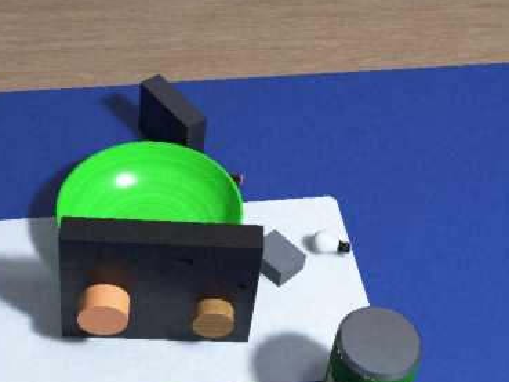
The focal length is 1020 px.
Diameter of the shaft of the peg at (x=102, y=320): 4.3 cm
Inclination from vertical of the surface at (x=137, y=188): 59°
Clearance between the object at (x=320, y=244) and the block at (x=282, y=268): 2.0 cm
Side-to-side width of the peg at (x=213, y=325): 3.7 cm
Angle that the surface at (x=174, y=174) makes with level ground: 44°
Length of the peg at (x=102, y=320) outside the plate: 2.2 cm
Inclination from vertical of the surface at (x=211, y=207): 51°
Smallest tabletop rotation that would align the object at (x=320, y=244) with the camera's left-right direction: 12°
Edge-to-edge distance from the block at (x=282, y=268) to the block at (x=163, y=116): 12.9 cm
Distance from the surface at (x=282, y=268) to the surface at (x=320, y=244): 5.4 cm
